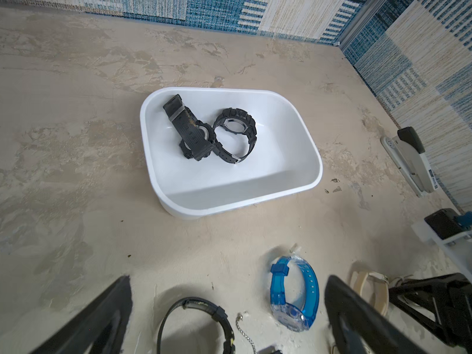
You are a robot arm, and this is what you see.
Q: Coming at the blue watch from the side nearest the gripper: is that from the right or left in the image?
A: left
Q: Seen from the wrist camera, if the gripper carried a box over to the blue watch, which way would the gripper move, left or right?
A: right
